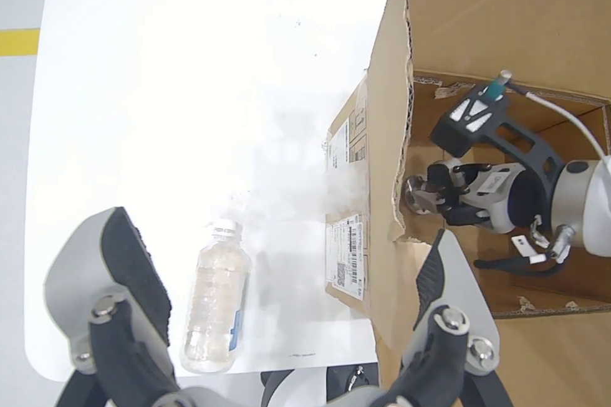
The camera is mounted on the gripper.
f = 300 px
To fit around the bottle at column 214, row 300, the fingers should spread 66 millimeters.
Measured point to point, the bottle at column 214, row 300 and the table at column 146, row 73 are 328 millimeters apart.
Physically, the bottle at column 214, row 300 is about 185 millimeters in length.
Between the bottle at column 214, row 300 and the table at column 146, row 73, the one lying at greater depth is the table.
